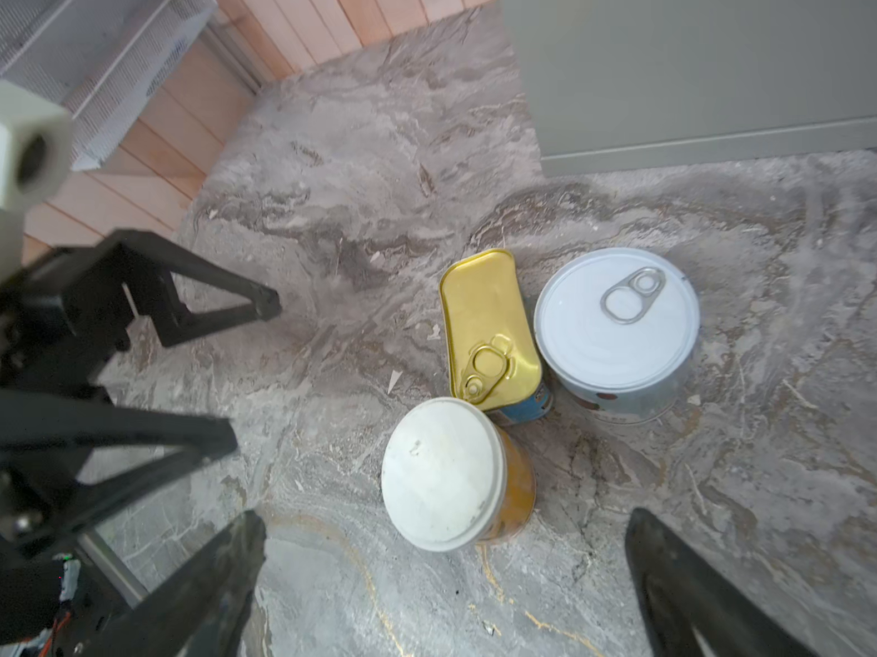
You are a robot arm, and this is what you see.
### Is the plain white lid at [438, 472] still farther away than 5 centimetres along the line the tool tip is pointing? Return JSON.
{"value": true}

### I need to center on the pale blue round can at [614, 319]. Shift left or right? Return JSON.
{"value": "right"}

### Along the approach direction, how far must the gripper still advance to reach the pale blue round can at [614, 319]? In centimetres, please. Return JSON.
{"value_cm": 10.3}

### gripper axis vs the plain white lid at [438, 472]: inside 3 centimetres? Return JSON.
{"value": false}

